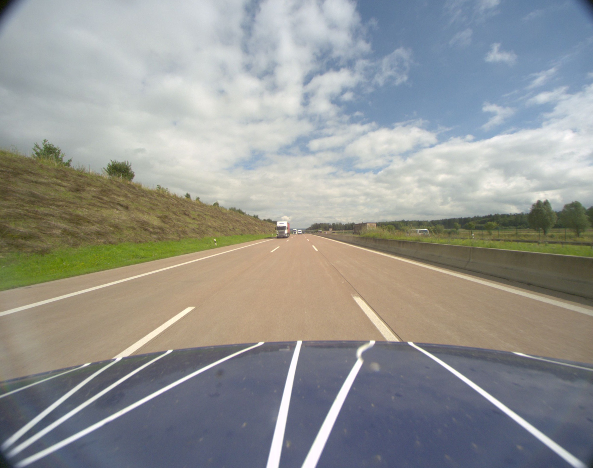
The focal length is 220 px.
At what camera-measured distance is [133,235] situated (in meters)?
19.7

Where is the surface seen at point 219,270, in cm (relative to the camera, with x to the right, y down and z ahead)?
(-344, 165, 976)

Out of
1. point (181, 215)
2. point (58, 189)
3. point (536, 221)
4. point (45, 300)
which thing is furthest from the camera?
point (536, 221)

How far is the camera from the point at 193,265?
37.6 feet

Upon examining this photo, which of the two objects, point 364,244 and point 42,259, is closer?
point 42,259

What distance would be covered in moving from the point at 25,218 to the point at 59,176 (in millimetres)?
11918

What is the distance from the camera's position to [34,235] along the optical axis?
12.8 meters

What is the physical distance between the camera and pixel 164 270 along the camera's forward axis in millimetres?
10396

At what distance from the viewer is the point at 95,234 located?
54.2 feet

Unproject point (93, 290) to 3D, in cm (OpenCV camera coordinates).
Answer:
(-645, 179, 701)

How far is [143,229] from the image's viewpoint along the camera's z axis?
22275 mm

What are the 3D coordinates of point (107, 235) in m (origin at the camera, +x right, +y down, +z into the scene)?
(-14.91, 0.14, 17.39)

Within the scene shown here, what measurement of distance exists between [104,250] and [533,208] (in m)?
98.6

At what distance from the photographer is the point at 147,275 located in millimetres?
9148

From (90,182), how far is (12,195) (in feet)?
38.3

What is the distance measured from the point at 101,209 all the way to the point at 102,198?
109 inches

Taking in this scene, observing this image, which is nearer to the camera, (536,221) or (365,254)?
(365,254)

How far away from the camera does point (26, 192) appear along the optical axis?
16252mm

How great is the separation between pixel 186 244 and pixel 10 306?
19.9 meters

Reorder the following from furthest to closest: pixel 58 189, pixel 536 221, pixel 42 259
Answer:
pixel 536 221
pixel 58 189
pixel 42 259

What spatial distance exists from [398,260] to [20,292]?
48.3 ft

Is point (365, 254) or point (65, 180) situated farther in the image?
point (65, 180)

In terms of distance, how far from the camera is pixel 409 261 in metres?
10.5
